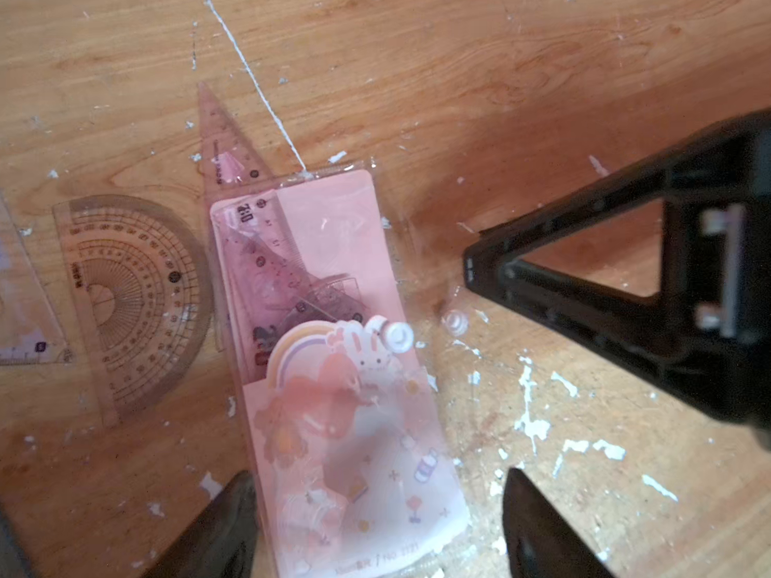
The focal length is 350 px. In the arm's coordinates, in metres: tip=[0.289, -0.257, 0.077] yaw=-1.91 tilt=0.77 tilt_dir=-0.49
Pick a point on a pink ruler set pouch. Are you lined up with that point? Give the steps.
Pink ruler set pouch: at (362, 497)
Where the gripper would land if it went straight down: (359, 456)
Error right in the image ~ 0.001 m
Error up in the image ~ -0.015 m
Image right, in the arm's axes = (cos(yaw), sin(yaw)) = (cos(-1.91), sin(-1.91)) = (-0.333, -0.943)
Image up, in the arm's axes = (-sin(yaw), cos(yaw)) = (0.943, -0.333)
Move = error right * image right + error up * image up = 0.001 * (-0.333, -0.943) + (-0.015) * (0.943, -0.333) = (-0.014, 0.004) m
Goal = tip + move = (0.289, -0.257) + (-0.014, 0.004) = (0.275, -0.253) m
Distance to move = sqrt((-0.014)**2 + 0.004**2) = 0.015 m
Lined up (within 0.02 m)? 0.015 < 0.02, so yes
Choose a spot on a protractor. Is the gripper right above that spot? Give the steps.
Protractor: at (134, 255)
Where the gripper would land if it went straight down: (359, 456)
Error right in the image ~ -0.105 m
Error up in the image ~ 0.082 m
Image right, in the arm's axes = (cos(yaw), sin(yaw)) = (cos(-1.91), sin(-1.91)) = (-0.333, -0.943)
Image up, in the arm's axes = (-sin(yaw), cos(yaw)) = (0.943, -0.333)
Move = error right * image right + error up * image up = -0.105 * (-0.333, -0.943) + 0.082 * (0.943, -0.333) = (0.112, 0.072) m
Goal = tip + move = (0.289, -0.257) + (0.112, 0.072) = (0.401, -0.185) m
Distance to move = sqrt(0.112**2 + 0.072**2) = 0.133 m
Lined up (within 0.02 m)? 0.133 >= 0.02, so no
